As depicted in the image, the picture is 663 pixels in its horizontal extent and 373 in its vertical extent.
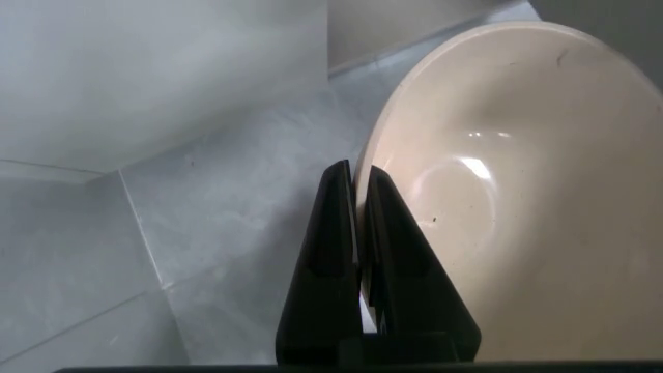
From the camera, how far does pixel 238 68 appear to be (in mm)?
381

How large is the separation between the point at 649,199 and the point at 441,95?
0.305 feet

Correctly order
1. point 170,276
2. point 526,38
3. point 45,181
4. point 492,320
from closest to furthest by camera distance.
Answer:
1. point 526,38
2. point 492,320
3. point 45,181
4. point 170,276

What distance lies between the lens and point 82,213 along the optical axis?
0.508 m

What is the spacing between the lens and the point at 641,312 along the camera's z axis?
5.13 inches

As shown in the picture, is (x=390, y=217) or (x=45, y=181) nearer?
(x=390, y=217)

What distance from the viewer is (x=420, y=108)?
140 millimetres

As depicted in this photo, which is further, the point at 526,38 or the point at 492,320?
the point at 492,320

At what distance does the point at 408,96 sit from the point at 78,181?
0.579 m

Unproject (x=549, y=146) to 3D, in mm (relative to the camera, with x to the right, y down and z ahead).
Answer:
(102, -20, 158)

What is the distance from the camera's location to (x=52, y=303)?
1.319 ft

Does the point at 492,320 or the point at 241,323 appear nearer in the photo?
the point at 492,320

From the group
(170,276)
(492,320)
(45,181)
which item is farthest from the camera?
(170,276)

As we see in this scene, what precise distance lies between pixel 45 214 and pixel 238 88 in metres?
0.311

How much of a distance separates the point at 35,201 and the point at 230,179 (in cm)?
29.4

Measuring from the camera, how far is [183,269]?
0.644 meters

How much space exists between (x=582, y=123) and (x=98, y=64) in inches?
13.26

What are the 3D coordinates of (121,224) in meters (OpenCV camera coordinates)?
(-0.382, 0.063, 0.599)

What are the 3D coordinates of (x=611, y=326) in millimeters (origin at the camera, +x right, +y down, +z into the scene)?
(112, 55, 134)

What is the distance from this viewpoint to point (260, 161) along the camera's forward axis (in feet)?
2.146

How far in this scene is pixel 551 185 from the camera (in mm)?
161

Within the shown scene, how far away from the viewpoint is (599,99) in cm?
13.3

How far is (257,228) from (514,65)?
1.888 feet
